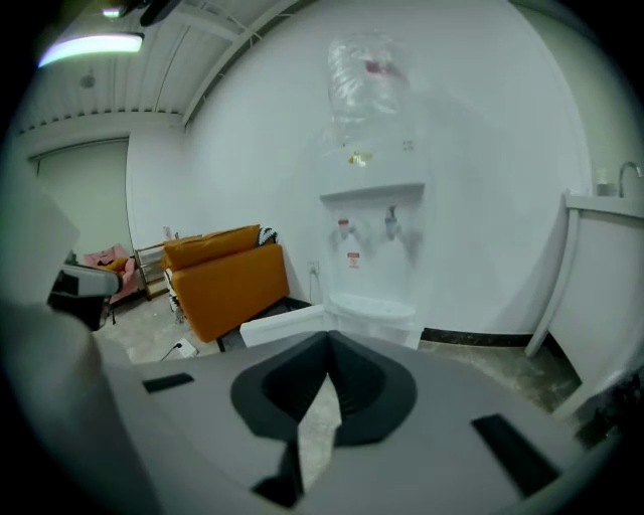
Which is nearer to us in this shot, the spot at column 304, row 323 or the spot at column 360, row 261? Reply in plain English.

Of the spot at column 304, row 323 and the spot at column 360, row 261, the camera is closer to the spot at column 360, row 261.

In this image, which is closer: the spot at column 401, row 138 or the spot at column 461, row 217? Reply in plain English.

Looking at the spot at column 401, row 138 and the spot at column 461, row 217, the camera sits closer to the spot at column 401, row 138.

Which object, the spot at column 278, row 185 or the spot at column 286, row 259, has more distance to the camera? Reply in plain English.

In terms of distance to the camera, between the spot at column 278, row 185 and the spot at column 286, row 259 the larger belongs to the spot at column 286, row 259.

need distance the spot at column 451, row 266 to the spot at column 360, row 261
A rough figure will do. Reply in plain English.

As the crow flies, the spot at column 451, row 266 to the spot at column 360, row 261 is 19 inches.

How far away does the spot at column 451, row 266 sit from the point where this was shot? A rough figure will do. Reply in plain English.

The spot at column 451, row 266 has a depth from the camera of 22 inches.

